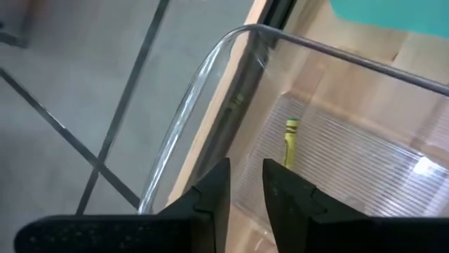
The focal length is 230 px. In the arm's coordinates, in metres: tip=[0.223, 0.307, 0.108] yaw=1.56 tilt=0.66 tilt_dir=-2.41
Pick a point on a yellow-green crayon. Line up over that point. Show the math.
Yellow-green crayon: pixel (289, 142)
Spot straight below the gripper: (294, 162)
Error right in the image ≈ -0.003 m
Error up in the image ≈ 0.018 m
Image right, in the arm's axes = (cos(yaw), sin(yaw)) = (cos(1.56), sin(1.56)) = (0.011, 1.000)
Image up, in the arm's axes = (-sin(yaw), cos(yaw)) = (-1.000, 0.011)
Move = error right × image right + error up × image up = -0.003 × (0.011, 1.000) + 0.018 × (-1.000, 0.011) = (-0.018, -0.003) m
New position = tip + move = (0.223, 0.307) + (-0.018, -0.003) = (0.205, 0.304) m
Distance to move = √((-0.018)² + (-0.003)²) = 0.018 m
Lined up before moving (within 0.02 m)? 0.018 < 0.02, so yes
